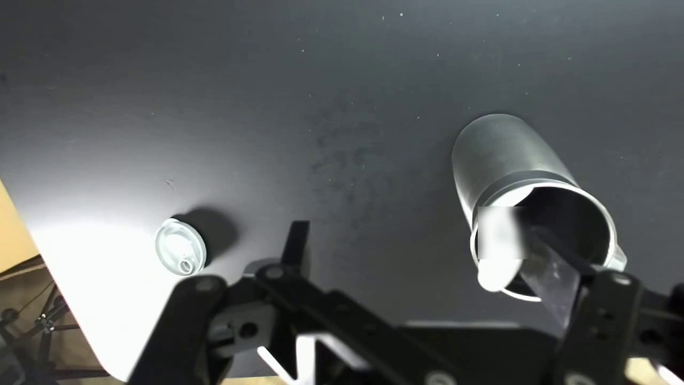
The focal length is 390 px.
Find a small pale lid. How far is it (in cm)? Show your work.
Location: (179, 244)
Endpoints: (157, 232), (204, 265)
Span in pixels = sqrt((204 - 157)**2 + (265 - 232)**2) = 57 px
Real span ~ 9.0 cm
Distance from the camera = focal length * real span / span in pixels = 390 * 9.0 / 57 = 61.6 cm
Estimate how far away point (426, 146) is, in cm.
48.0
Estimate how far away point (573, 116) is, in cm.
43.5
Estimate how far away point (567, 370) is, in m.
0.07
